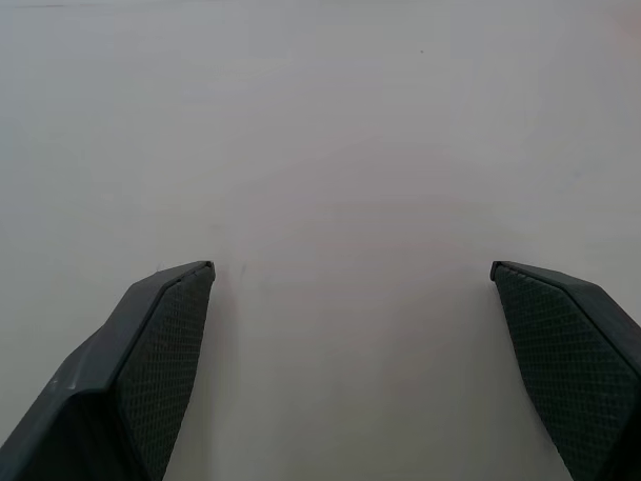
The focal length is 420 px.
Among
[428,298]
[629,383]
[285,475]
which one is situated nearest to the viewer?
[629,383]

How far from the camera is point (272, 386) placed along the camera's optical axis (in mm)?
89

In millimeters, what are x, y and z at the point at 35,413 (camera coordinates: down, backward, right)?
(23, -53, -37)

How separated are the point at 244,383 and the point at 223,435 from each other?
1.1cm

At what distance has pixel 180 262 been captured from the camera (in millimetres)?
108

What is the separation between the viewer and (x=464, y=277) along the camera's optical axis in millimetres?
104

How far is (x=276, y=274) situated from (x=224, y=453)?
4.2 cm

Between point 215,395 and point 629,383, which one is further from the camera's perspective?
point 215,395

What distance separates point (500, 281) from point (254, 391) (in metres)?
0.060

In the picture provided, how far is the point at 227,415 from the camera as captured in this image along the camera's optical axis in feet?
0.281

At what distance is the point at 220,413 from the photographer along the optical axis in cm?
8.6

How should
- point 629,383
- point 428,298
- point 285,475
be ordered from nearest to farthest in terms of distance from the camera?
point 629,383 → point 285,475 → point 428,298

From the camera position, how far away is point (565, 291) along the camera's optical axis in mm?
73

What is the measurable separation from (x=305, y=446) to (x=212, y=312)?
0.038m

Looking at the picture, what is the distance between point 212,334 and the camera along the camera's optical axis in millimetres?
96

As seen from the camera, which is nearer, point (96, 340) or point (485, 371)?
point (96, 340)

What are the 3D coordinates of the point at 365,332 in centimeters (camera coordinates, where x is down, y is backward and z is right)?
(2.1, -9.6, 1.0)

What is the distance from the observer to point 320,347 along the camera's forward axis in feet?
0.307

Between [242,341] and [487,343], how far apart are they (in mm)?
56

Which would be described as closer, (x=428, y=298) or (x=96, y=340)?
(x=96, y=340)

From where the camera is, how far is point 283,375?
0.090 m

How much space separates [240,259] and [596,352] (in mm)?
78

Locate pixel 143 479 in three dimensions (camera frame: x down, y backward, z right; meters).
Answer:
(0.037, -0.064, -0.028)
